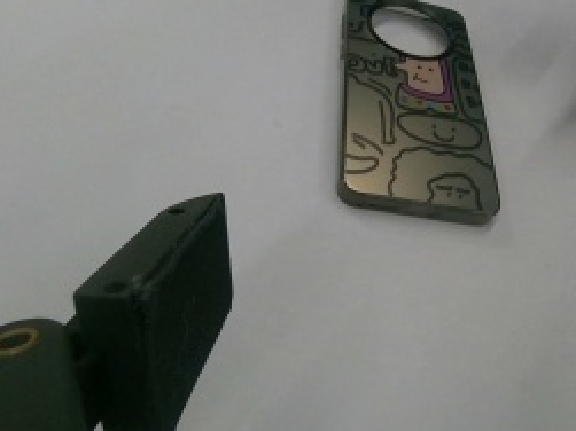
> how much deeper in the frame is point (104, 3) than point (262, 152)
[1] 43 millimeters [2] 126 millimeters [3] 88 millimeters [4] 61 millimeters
[1] 43 millimeters
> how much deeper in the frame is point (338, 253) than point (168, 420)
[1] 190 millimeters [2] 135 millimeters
[2] 135 millimeters
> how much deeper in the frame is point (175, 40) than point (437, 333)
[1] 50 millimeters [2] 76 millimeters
[2] 76 millimeters
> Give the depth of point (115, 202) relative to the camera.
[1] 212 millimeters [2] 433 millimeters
[1] 212 millimeters
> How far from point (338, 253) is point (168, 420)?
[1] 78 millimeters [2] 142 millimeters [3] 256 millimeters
[2] 142 millimeters
